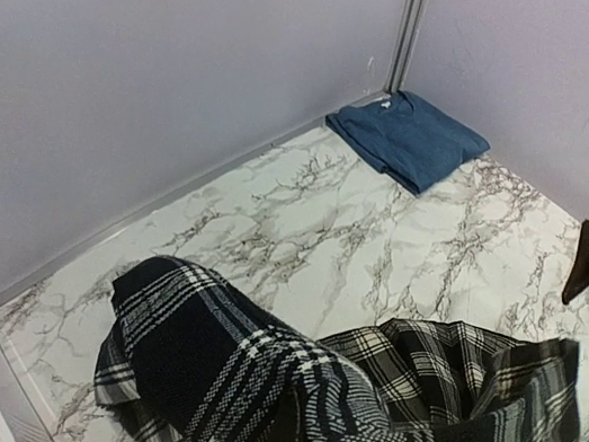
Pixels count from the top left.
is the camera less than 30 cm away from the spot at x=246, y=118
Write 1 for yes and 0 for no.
0
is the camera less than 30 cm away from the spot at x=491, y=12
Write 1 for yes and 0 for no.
0
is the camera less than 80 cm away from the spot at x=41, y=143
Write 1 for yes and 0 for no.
1
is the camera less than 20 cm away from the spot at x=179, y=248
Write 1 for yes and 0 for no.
0
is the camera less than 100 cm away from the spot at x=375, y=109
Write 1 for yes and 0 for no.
1
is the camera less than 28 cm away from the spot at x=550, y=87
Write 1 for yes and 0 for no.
0
